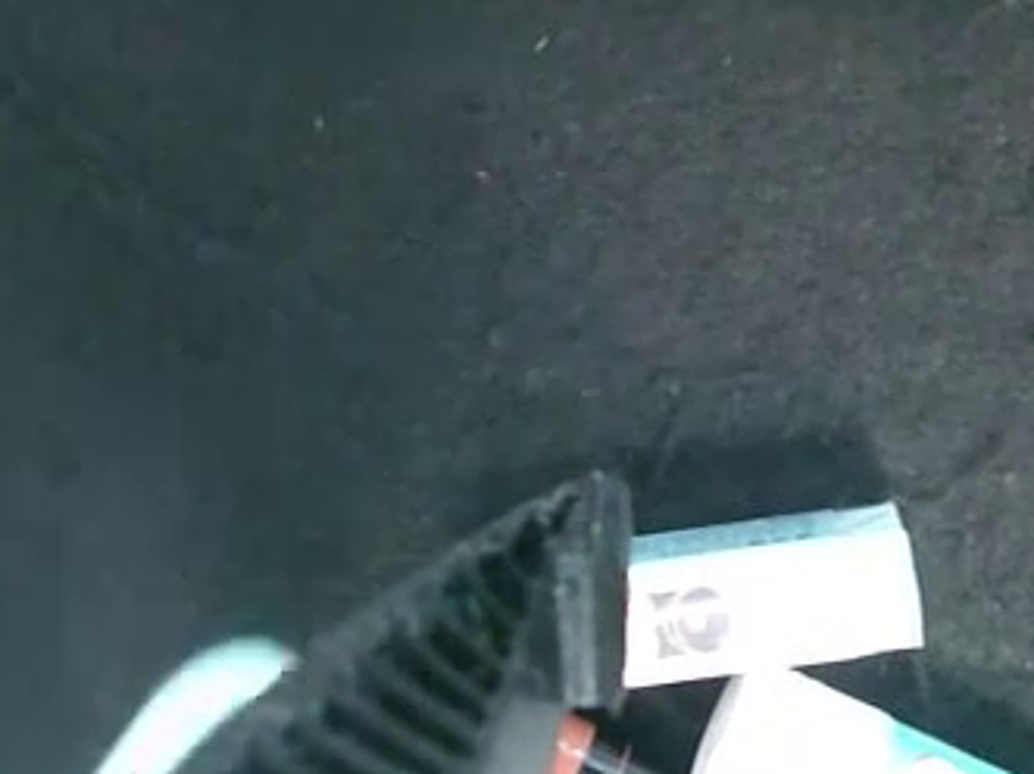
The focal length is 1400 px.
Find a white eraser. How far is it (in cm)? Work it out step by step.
Position in the image: (795, 588)
Endpoints: (757, 522), (776, 665)
Size in the image = sqrt((776 - 757)^2 + (665 - 522)^2) = 144 px
Physical size ≈ 1.9 cm
Distance = focal length * physical size / size in the image = 1400 * 1.9 / 144 = 18.5 cm
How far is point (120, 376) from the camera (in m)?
0.20
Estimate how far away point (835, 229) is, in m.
0.20
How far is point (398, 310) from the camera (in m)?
0.20
